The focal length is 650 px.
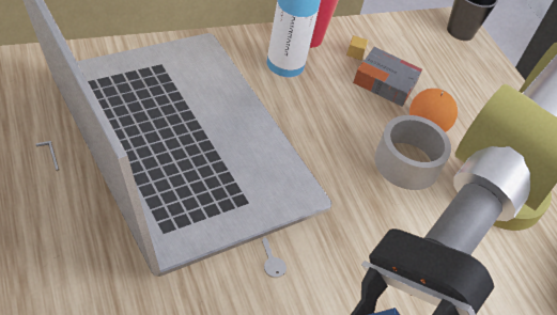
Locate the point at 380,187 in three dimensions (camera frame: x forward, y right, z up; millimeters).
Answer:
(865, 136, -40)

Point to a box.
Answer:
(387, 76)

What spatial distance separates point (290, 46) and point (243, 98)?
0.10 m

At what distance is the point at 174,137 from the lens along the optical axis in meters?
0.85

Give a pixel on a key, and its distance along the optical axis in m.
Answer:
(273, 263), 0.759 m

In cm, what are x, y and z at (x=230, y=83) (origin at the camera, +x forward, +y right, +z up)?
(93.2, -6.7, 10.3)

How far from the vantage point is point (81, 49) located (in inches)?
37.29

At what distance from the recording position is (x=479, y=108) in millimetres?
1000

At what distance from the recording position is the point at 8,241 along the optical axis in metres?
0.73

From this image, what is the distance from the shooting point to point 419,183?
33.83 inches

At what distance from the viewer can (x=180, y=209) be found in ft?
2.55

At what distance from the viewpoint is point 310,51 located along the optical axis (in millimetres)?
1024

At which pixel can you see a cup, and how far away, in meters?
(469, 13), 1.057 meters

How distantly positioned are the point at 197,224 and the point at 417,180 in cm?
29.6

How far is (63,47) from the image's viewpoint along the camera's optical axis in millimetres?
621
